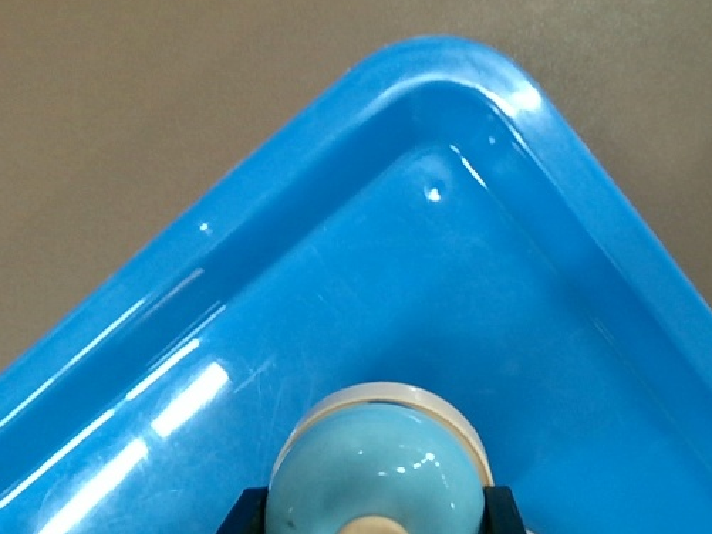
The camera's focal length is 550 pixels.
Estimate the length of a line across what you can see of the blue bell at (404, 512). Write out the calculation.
Real size ≈ 5.2 cm
Edges: (269, 494), (481, 523)
Apparent size = √((481 − 269)² + (523 − 494)²) = 214 px
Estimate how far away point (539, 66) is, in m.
0.186
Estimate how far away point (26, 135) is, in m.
0.191
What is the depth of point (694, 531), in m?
0.196
